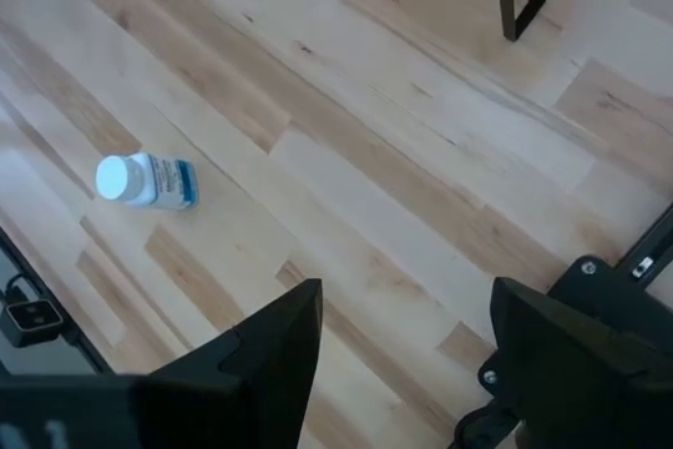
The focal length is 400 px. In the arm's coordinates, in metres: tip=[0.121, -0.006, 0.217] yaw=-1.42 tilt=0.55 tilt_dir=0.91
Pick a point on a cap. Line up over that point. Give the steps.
Cap: at (119, 175)
Where the gripper would land: (499, 260)
Error right in the picture: about -0.310 m
Error up in the picture: about 0.071 m
Picture right, in the arm's axes = (cos(yaw), sin(yaw)) = (cos(-1.42), sin(-1.42)) = (0.150, -0.989)
Picture up, in the arm's axes = (-sin(yaw), cos(yaw)) = (0.989, 0.150)
Move = error right * picture right + error up * picture up = -0.310 * (0.150, -0.989) + 0.071 * (0.989, 0.150) = (0.024, 0.317) m
Goal = tip + move = (0.121, -0.006) + (0.024, 0.317) = (0.145, 0.311) m
Distance to move = sqrt(0.024^2 + 0.317^2) = 0.318 m
Lined up before the move (within 0.02 m)? 0.318 >= 0.02, so no
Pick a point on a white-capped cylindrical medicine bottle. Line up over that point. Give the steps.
White-capped cylindrical medicine bottle: at (143, 180)
Where the gripper would land: (499, 260)
Error right in the picture: about -0.302 m
Error up in the picture: about 0.069 m
Picture right, in the arm's axes = (cos(yaw), sin(yaw)) = (cos(-1.42), sin(-1.42)) = (0.150, -0.989)
Picture up, in the arm's axes = (-sin(yaw), cos(yaw)) = (0.989, 0.150)
Move = error right * picture right + error up * picture up = -0.302 * (0.150, -0.989) + 0.069 * (0.989, 0.150) = (0.023, 0.309) m
Goal = tip + move = (0.121, -0.006) + (0.023, 0.309) = (0.144, 0.303) m
Distance to move = sqrt(0.023^2 + 0.309^2) = 0.310 m
Lined up before the move (within 0.02 m)? 0.310 >= 0.02, so no
